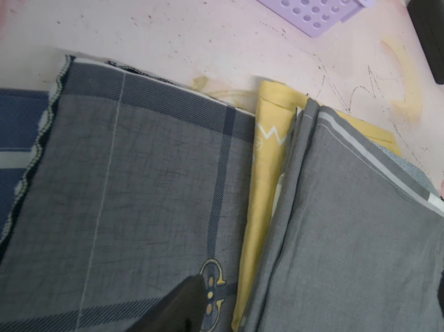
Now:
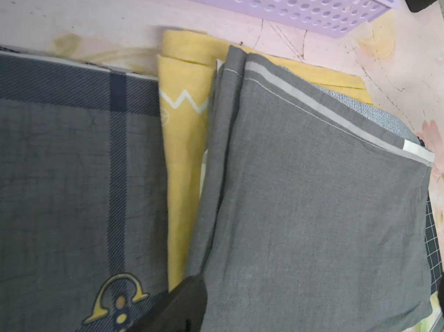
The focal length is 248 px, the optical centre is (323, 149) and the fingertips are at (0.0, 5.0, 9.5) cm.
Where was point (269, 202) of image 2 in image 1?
[322, 225]
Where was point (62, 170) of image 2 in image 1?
[192, 171]
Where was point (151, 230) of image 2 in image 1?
[233, 230]
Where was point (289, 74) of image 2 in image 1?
[348, 125]
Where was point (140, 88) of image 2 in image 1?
[242, 120]
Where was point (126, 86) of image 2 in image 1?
[234, 117]
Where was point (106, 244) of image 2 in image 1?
[207, 233]
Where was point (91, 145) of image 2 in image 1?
[209, 156]
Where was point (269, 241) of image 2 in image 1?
[320, 257]
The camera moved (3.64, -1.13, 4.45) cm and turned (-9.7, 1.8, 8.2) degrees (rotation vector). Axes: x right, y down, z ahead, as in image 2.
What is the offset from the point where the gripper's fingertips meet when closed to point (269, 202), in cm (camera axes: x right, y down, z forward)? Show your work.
Match in image 1: (322, 225)
Lens distortion: small
Without the rotation = (322, 225) rotated by (9.7, -1.8, -8.2) degrees = (322, 181)
Parallax in x = 322 - 269 = 53 px
Pixels from centre = 322 - 323 = -1 px
Depth = (focal length * move right - pixels from centre * move ahead) / parallax = (248 * 3.64 - (-1) * 4.45) / 53 = (902.72 - (-4.45)) / 53 = 907.17 / 53 = 17.1 cm
Right of the camera ~ -3.7 cm
Down from the camera ~ 3.5 cm
Offset = (right, down, depth) - fingertips = (-3.7, 3.5, 17.1) - (0.0, 5.0, 9.5) = (-3.7, -1.5, 7.6) cm
Is that point where the fingertips would close? no
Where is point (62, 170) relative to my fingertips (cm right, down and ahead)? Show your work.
Match in image 1: (192, 171)
Lens distortion: small
Without the rotation = (192, 171) rotated by (9.7, -1.8, -8.2) degrees = (184, 148)
Parallax in x = 184 - 62 = 122 px
Pixels from centre = 184 - 323 = -139 px
Depth = (focal length * move right - pixels from centre * move ahead) / parallax = (248 * 3.64 - (-139) * 4.45) / 122 = (902.72 - (-618.55)) / 122 = 1521.27 / 122 = 12.5 cm
Right of the camera = (x - centre x) * depth / focal length = (62 - 323) * 12.5 / 248 = -13.2 cm
Down from the camera = (y - centre y) * depth / focal length = (170 - 149) * 12.5 / 248 = 1.1 cm
Offset = (right, down, depth) - fingertips = (-13.2, 1.1, 12.5) - (0.0, 5.0, 9.5) = (-13.2, -3.9, 3.0) cm
Is that point where the fingertips would close? no
